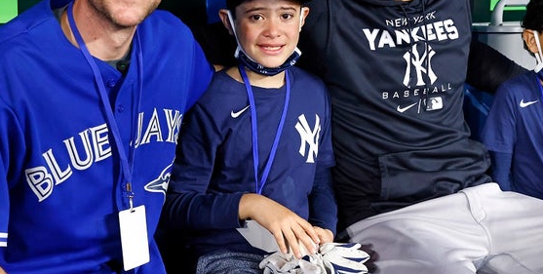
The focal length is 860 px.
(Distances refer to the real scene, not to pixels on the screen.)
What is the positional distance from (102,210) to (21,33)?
13.8 inches

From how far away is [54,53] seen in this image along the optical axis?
4.94ft

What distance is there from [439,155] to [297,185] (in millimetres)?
424

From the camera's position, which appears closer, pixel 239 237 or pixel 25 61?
pixel 25 61

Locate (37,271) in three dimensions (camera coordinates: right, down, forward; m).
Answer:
(-0.41, 0.24, 1.54)

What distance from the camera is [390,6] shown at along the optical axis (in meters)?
2.18

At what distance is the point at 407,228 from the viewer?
2.02 metres

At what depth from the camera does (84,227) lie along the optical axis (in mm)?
1569

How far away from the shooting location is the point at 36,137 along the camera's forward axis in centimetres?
147

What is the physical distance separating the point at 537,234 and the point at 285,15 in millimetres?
833

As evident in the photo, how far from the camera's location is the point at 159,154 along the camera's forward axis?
169 cm

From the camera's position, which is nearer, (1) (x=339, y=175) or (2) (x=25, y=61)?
(2) (x=25, y=61)

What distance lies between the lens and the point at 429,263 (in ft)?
6.24

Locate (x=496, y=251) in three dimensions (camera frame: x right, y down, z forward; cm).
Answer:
(56, 28, 213)

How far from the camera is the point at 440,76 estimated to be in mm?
2223

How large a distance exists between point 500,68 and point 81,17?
4.35 ft

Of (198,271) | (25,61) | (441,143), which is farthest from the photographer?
(441,143)

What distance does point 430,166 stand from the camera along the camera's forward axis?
7.14ft

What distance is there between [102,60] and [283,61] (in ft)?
1.56

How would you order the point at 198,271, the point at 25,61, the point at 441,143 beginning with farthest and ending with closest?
the point at 441,143
the point at 198,271
the point at 25,61

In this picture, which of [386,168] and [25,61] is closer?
[25,61]

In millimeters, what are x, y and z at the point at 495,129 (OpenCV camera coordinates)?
(626, -22, 2379)

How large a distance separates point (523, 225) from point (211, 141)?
821mm
